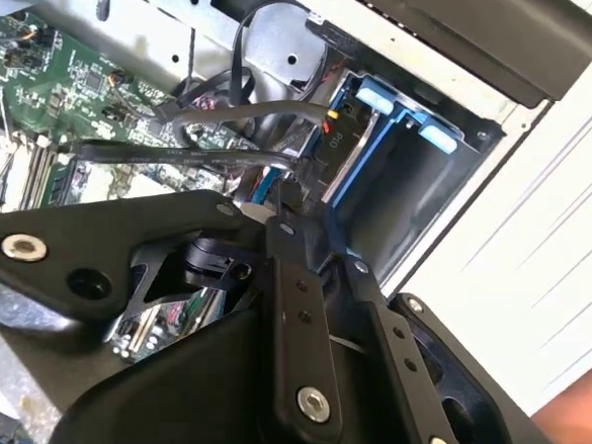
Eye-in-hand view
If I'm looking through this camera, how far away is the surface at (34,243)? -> 0.068 metres
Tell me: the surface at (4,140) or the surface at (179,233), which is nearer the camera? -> The surface at (179,233)
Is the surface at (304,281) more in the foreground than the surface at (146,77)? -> Yes
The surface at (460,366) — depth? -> 0.096 metres
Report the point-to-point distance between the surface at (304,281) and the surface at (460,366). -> 0.043 metres
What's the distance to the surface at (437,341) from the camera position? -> 0.103 metres
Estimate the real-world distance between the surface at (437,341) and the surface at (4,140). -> 0.380 metres
